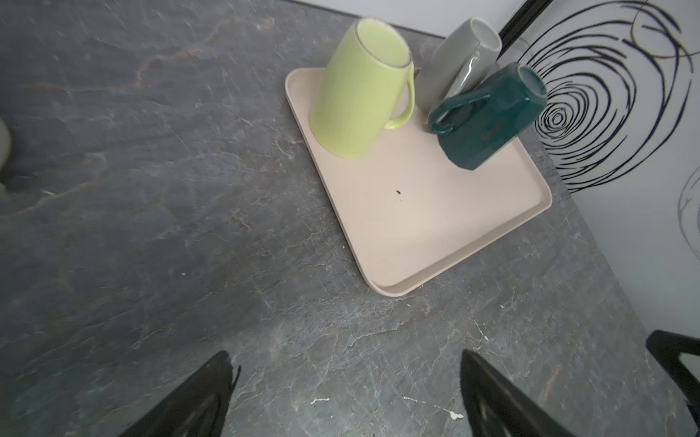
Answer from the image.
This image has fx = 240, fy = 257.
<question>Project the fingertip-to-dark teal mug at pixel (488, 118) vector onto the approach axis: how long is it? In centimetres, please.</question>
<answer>25.9 cm.</answer>
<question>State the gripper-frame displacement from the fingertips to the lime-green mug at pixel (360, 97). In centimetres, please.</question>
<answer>1.1 cm to the right, then 8.1 cm up, then 18.3 cm forward.</answer>
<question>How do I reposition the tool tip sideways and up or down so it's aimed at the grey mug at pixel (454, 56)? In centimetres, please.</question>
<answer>13.5 cm to the right, then 12.2 cm up.</answer>
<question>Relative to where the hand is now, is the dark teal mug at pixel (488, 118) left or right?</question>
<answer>Right.</answer>
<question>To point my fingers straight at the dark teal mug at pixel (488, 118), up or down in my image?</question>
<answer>Up.</answer>
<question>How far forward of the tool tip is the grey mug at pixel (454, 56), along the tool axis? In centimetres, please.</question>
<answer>30.0 cm.</answer>
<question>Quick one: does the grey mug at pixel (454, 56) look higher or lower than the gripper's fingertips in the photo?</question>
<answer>Higher.</answer>
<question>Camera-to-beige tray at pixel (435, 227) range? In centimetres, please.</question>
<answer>30.1 cm.</answer>
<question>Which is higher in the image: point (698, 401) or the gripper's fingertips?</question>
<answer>The gripper's fingertips.</answer>
